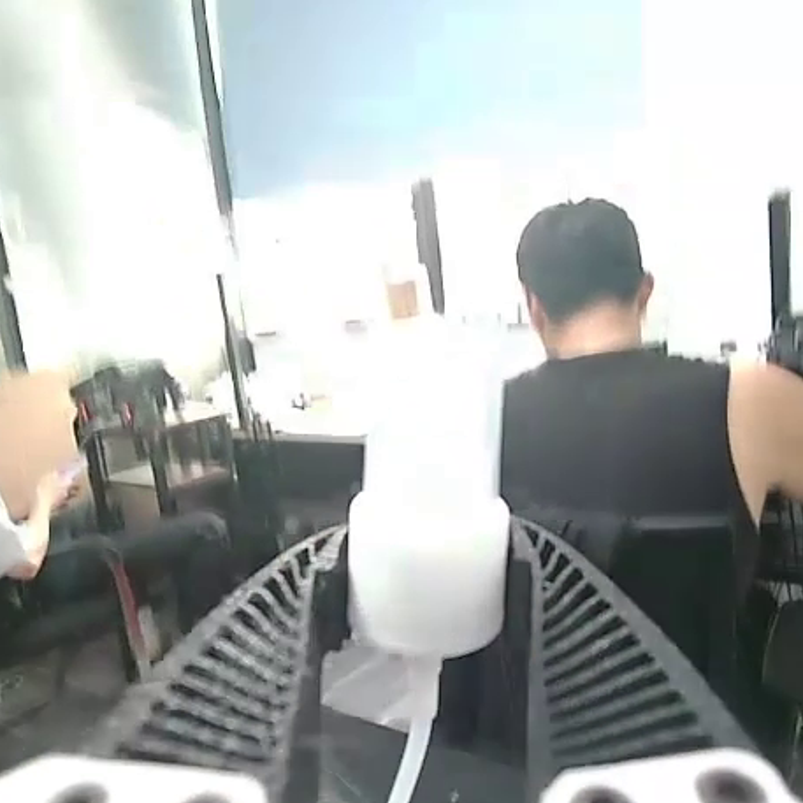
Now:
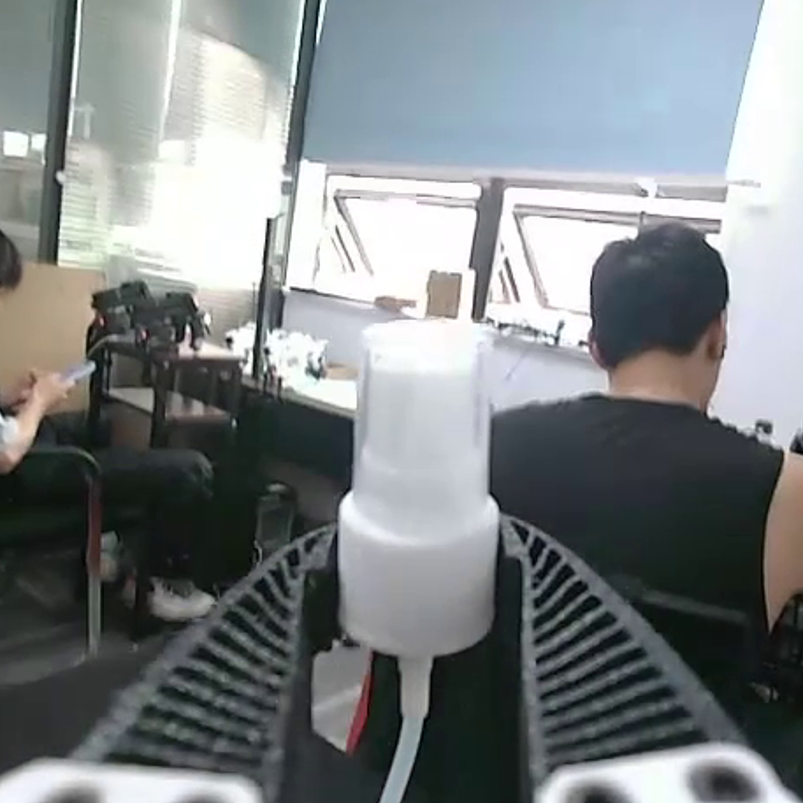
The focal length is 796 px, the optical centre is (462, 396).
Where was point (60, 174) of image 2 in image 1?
[7, 280]
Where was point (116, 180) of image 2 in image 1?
[62, 273]
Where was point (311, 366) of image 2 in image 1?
[295, 403]
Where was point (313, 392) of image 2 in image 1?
[303, 428]
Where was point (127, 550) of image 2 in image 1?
[164, 619]
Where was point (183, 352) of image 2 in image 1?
[169, 421]
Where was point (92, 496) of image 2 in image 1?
[118, 579]
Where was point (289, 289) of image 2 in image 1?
[254, 335]
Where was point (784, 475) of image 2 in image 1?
[737, 388]
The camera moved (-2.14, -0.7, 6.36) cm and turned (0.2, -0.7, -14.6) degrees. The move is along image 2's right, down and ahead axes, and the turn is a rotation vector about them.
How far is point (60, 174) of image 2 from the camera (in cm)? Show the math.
In image 1: (7, 280)
Lens distortion: small
Without the rotation = (7, 280) rotated by (-0.2, 0.7, 14.6) degrees = (63, 175)
Disparity in x = 63 - 60 = 3 px, too small to triangulate
Depth ~ 259.8 cm
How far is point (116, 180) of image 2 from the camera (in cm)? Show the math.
In image 1: (62, 273)
Lens distortion: small
Without the rotation = (62, 273) rotated by (-0.2, 0.7, 14.6) degrees = (117, 182)
Disparity in y = 182 - 180 = 2 px, too small to triangulate
Depth ~ 275.4 cm
